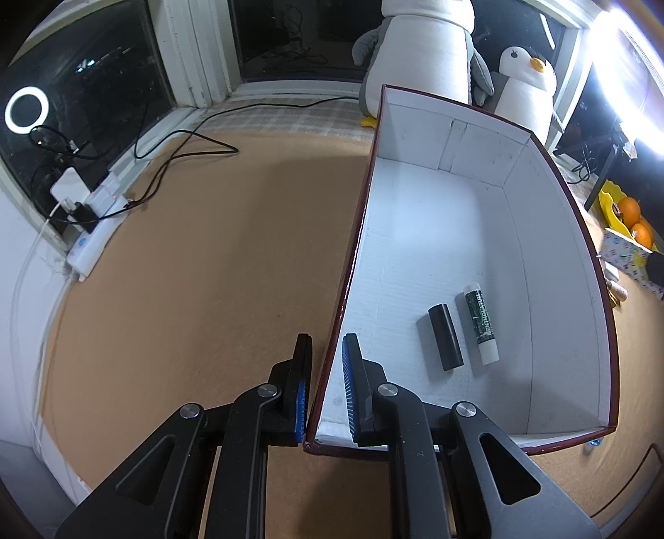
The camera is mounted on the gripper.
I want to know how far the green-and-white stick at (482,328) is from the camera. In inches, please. 7.0 inches
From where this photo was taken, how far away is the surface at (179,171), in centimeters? 30.8 centimeters
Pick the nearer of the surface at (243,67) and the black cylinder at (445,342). The black cylinder at (445,342)
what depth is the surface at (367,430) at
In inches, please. 2.6 inches
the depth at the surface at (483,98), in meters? 0.275 meters
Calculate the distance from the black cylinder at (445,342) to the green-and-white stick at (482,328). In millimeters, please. 38 millimeters
